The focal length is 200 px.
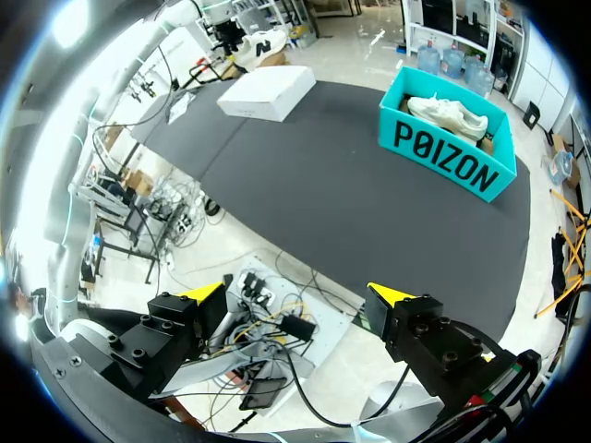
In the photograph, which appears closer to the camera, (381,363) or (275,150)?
(275,150)

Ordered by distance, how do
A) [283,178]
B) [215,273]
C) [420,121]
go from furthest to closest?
[215,273], [283,178], [420,121]

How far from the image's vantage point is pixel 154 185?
7.028 feet

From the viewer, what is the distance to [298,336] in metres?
0.990

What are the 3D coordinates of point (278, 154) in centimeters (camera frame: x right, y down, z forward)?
(-6.4, -21.6, 64.3)

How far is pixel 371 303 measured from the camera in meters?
0.110

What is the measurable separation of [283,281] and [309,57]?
3070 millimetres

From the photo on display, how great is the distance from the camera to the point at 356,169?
53.3 centimetres

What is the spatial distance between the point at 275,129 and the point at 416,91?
55.7 cm

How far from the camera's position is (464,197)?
15.78 inches

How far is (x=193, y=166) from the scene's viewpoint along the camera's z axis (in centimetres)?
79.5

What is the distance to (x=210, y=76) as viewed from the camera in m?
3.392

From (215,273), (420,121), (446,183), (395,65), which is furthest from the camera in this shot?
(395,65)

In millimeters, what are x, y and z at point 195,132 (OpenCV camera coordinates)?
(-569, -478, 914)

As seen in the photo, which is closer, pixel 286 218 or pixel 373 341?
pixel 286 218

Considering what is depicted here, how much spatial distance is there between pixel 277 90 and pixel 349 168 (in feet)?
1.380

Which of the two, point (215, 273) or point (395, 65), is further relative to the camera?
point (395, 65)

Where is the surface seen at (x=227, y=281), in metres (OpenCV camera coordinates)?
(-0.528, 0.487, 1.367)

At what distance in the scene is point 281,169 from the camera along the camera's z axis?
2.021 feet

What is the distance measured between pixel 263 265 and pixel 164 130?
1.267 m

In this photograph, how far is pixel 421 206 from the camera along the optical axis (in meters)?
0.440

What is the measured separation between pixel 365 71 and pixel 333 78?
1.395ft

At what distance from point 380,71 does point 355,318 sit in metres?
2.575
